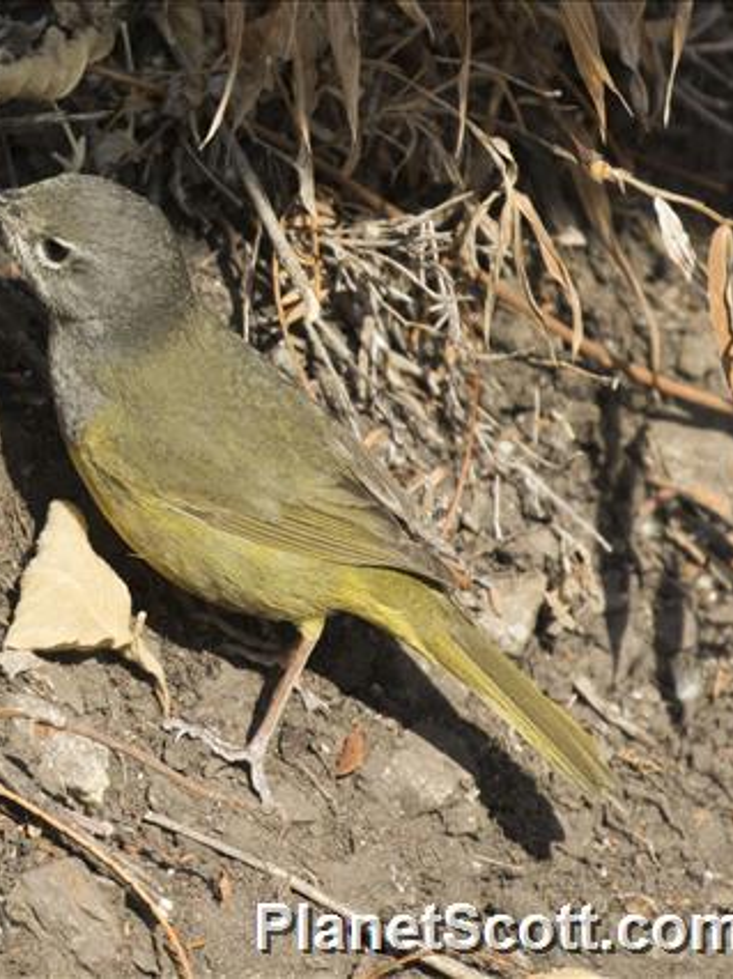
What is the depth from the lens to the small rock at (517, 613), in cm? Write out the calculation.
Opposite edges: (536, 571), (511, 654)
Physical span parallel to the image plane ≈ 27.5 cm
Span in the image = sqrt((536 - 511)^2 + (654 - 571)^2) = 87 px
Focal length ≈ 1670 px
Distance = focal length * physical span / span in the image = 1670 * 27.5 / 87 = 527.9 cm
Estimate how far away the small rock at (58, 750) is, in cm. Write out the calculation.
Opposite edges: (6, 699), (108, 789)
Physical span parallel to the image plane ≈ 34.7 cm
Span in the image = sqrt((108 - 6)^2 + (789 - 699)^2) = 136 px
Distance = focal length * physical span / span in the image = 1670 * 34.7 / 136 = 426.1 cm
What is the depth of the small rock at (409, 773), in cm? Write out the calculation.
Opposite edges: (359, 774), (471, 775)
Physical span parallel to the image plane ≈ 32.3 cm
Span in the image = sqrt((471 - 359)^2 + (775 - 774)^2) = 112 px
Distance = focal length * physical span / span in the image = 1670 * 32.3 / 112 = 481.6 cm
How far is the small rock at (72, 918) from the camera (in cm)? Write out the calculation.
Opposite edges: (22, 873), (121, 960)
Physical span parallel to the image plane ≈ 31.7 cm
Span in the image = sqrt((121 - 22)^2 + (960 - 873)^2) = 132 px
Distance = focal length * physical span / span in the image = 1670 * 31.7 / 132 = 401.1 cm
